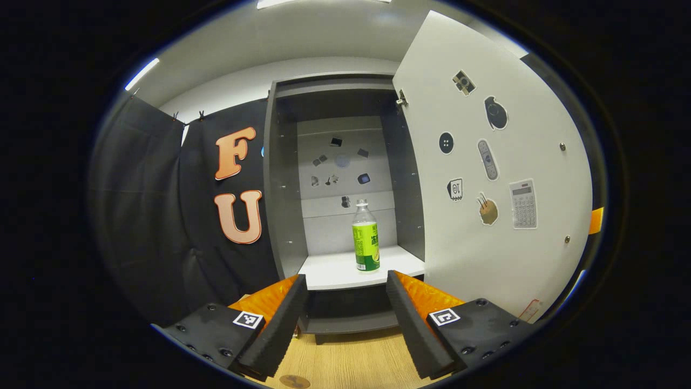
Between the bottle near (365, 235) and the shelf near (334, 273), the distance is 148 millimetres.
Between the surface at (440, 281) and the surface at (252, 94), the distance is 1528 millimetres.
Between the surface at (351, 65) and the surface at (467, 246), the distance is 1909 millimetres.
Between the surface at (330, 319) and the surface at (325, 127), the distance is 818 millimetres.
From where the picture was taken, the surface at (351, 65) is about 1259 millimetres away.
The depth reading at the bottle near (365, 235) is 391 millimetres.
